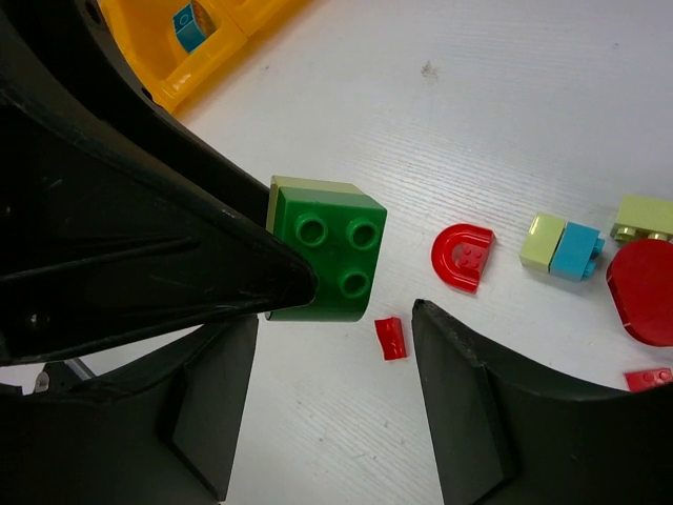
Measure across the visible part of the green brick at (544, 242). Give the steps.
Actual span: about 1.8 cm
Edges: (527, 236), (555, 247)
Span in pixels = sqrt((555 - 527)^2 + (247 - 236)^2) = 30 px
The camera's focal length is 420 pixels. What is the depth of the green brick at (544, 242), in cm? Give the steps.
Depth = focal length * actual span / span in pixels = 420 * 1.8 / 30 = 25.2 cm
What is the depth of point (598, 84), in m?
0.301
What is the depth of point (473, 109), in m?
0.342
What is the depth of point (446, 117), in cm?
35.2
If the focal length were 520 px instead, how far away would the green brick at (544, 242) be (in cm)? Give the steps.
Depth = focal length * actual span / span in pixels = 520 * 1.8 / 30 = 31.2 cm
